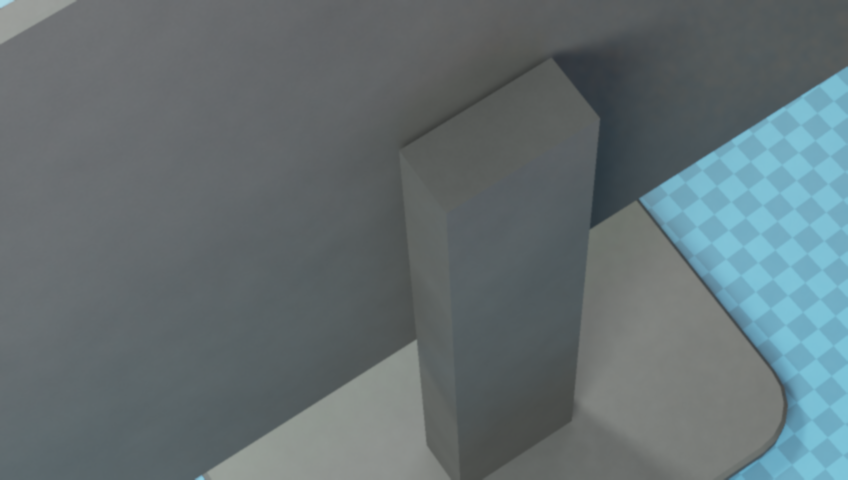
Which object has the greater depth, point [110, 311] or point [193, 425]?

point [193, 425]

Which object has the greater depth, point [569, 468] or point [409, 319]?

point [569, 468]

Which object has the greater depth, point [283, 291] or point [727, 154]?

point [727, 154]

Compute the depth of point [555, 474] in camera coordinates.

34.7 in

Based on this photo, what's the distance between point [409, 319] and point [110, 311]?

6.7 in

What distance is there between point [283, 291] and point [555, 474]?

9.4 in

